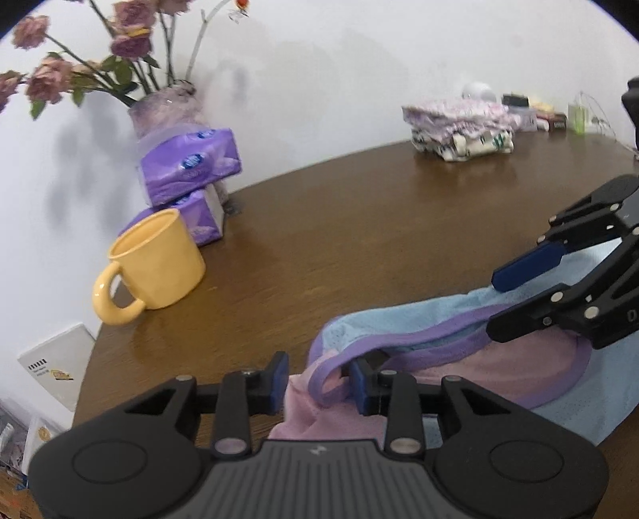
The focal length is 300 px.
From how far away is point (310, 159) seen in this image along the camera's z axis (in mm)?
594

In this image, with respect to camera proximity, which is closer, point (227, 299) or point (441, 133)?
point (227, 299)

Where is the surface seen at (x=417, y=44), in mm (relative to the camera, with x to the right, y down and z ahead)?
(228, -565, 483)

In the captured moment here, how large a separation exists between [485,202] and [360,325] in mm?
250

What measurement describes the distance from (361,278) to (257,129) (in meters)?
0.446

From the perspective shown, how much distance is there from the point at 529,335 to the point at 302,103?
57.4 cm

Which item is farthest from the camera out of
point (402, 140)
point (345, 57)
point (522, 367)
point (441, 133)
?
point (402, 140)

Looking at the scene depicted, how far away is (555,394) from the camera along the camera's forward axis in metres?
0.121

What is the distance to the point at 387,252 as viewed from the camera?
10.92 inches

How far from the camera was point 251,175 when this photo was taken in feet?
1.898

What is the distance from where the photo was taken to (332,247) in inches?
12.00

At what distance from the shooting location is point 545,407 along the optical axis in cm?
11.8

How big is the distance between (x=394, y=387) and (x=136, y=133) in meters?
0.528

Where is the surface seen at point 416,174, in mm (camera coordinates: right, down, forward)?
(149, -175, 416)

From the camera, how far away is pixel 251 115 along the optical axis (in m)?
0.511

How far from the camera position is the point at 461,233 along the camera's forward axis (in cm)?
27.3

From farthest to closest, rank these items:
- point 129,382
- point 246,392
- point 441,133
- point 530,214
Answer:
point 441,133, point 530,214, point 129,382, point 246,392

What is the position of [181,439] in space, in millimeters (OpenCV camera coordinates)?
(-32, 34, 56)

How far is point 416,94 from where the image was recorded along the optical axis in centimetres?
55.7

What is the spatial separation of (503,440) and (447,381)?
0.127 feet

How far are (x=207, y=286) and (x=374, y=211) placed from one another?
0.211m

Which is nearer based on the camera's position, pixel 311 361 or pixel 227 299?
pixel 311 361

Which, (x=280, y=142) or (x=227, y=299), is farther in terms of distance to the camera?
(x=280, y=142)
